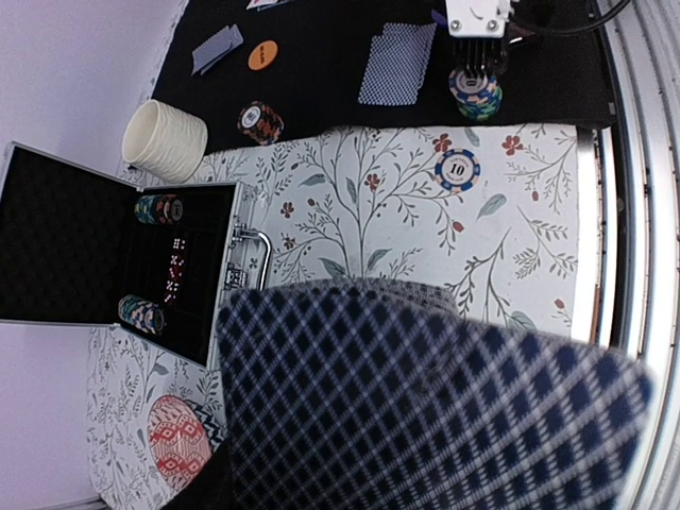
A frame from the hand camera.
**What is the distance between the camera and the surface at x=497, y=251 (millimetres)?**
Depth: 268 millimetres.

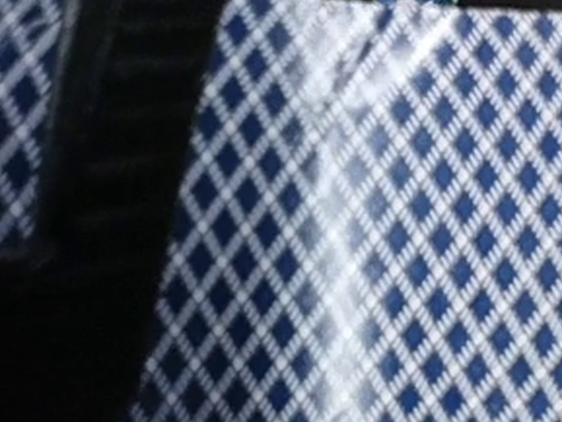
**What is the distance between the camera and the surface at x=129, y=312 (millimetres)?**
Depth: 50 millimetres.

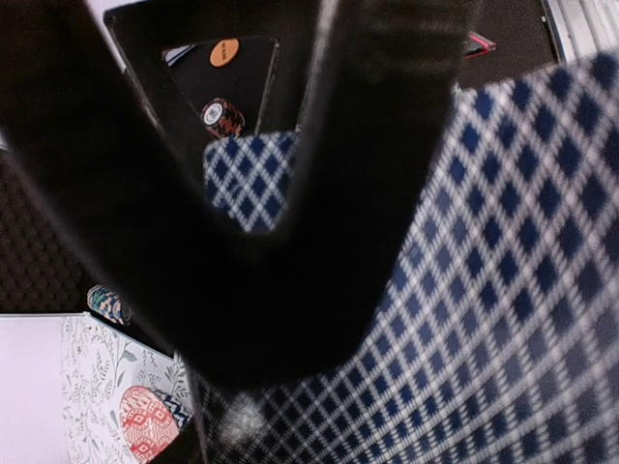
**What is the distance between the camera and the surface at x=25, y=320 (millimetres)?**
Depth: 432 millimetres.

